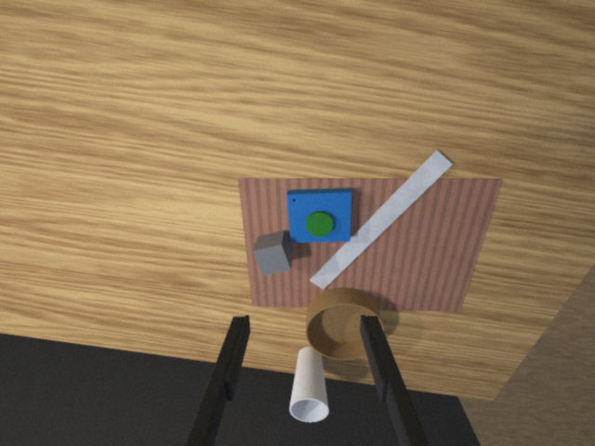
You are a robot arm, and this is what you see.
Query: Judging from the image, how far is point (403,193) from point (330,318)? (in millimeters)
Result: 265mm
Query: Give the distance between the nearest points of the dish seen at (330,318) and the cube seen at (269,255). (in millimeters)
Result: 95mm
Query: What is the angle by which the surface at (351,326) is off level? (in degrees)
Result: 0 deg
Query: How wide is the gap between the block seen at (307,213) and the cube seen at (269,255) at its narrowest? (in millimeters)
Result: 7mm
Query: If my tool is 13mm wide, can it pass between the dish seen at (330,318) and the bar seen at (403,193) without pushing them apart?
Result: no
